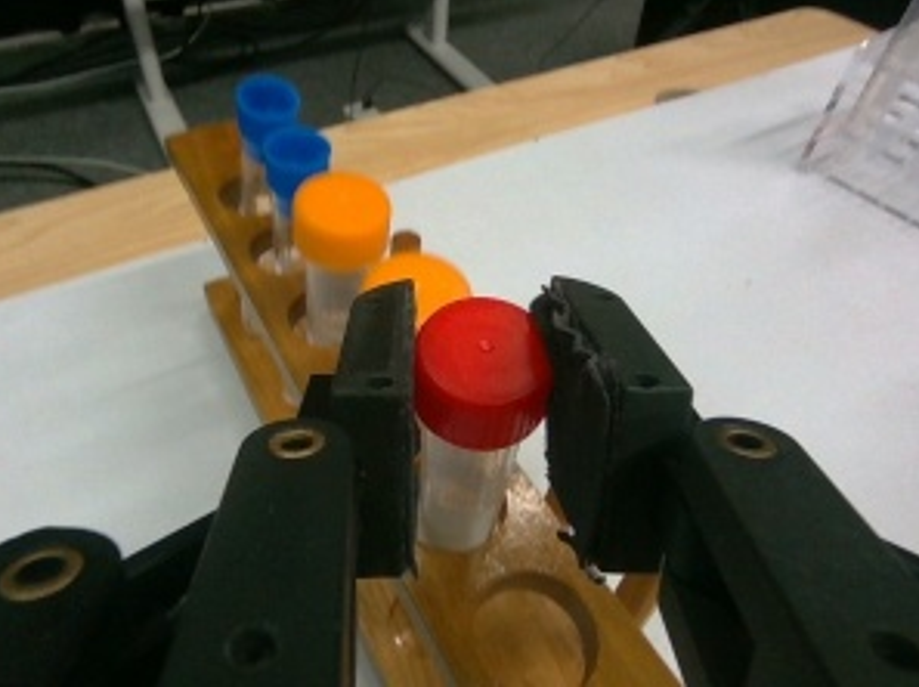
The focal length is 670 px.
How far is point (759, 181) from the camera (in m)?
0.377
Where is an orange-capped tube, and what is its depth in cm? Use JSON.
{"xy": [341, 199], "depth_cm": 14.2}
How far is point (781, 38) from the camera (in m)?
0.564
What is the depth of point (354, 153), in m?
0.420
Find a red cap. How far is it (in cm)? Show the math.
Location: (484, 360)
Endpoints: (482, 298), (482, 450)
Apparent span = 450 - 298 = 152 px
Real span ≈ 2.0 cm
Distance = focal length * real span / apparent span = 670 * 2.0 / 152 = 8.8 cm
